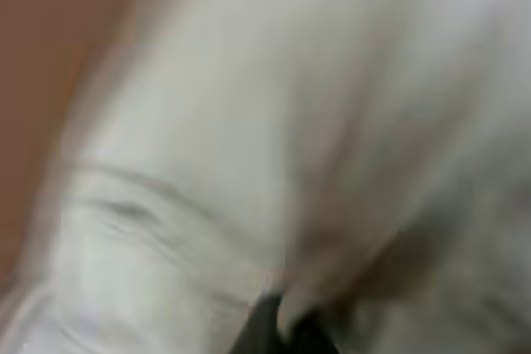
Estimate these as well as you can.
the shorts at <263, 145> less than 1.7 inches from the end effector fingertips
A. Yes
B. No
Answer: B.
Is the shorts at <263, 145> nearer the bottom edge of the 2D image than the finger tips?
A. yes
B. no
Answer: B.
